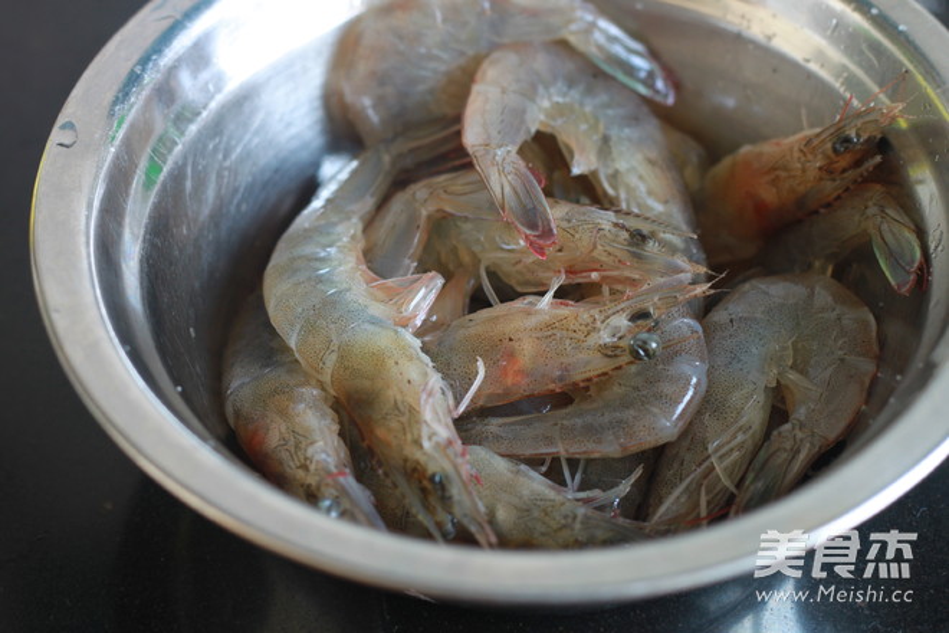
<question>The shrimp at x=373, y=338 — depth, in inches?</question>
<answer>14.7 in</answer>
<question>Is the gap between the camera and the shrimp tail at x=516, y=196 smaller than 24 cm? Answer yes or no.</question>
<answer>No</answer>
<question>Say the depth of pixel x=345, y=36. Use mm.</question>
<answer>443 mm</answer>
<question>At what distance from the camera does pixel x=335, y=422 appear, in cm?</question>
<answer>37.5 cm</answer>
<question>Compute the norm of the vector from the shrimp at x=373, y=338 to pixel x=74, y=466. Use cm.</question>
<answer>9.9 cm</answer>
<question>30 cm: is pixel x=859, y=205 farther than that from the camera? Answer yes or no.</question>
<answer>Yes</answer>
